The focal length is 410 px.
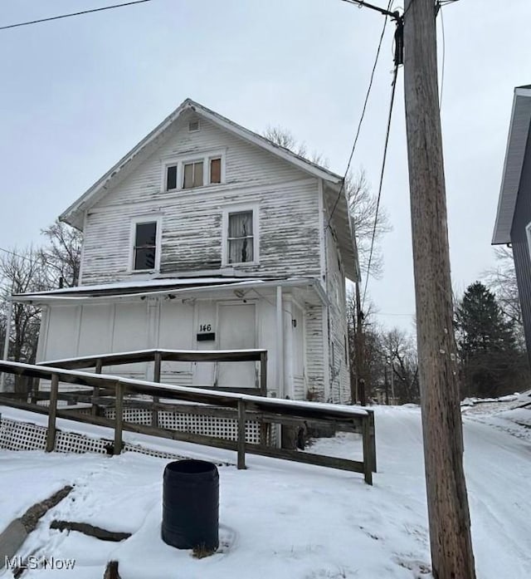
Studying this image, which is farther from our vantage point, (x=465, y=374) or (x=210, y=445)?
(x=465, y=374)

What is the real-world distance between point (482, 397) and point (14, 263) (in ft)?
116

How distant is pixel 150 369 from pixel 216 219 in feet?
15.4

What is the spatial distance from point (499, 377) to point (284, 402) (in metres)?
31.7

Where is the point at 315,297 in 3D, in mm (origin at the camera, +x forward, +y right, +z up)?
(10523, 1290, -213)

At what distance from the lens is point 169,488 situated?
3146mm

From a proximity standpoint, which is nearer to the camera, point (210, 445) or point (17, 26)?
point (210, 445)

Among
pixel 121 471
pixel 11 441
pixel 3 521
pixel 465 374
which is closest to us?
pixel 3 521

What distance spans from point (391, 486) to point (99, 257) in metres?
11.1

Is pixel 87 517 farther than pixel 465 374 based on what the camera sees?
No

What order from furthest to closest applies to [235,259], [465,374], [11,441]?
[465,374] → [235,259] → [11,441]

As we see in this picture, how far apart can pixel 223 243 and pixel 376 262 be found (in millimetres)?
17344

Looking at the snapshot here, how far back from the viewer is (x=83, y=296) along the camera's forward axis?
10375 millimetres

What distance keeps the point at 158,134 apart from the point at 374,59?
8.25 metres

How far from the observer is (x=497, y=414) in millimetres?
14453

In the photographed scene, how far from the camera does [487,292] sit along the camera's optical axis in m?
36.0

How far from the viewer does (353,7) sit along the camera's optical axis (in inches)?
228

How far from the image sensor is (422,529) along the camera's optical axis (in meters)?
3.72

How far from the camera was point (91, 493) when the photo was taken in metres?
4.17

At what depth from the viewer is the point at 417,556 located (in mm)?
3143

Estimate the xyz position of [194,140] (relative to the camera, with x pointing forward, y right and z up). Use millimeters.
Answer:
(13016, -2255, 4720)

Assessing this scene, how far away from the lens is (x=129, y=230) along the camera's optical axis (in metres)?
13.0

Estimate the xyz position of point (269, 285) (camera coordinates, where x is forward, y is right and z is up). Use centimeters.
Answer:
(878, 8, 9)
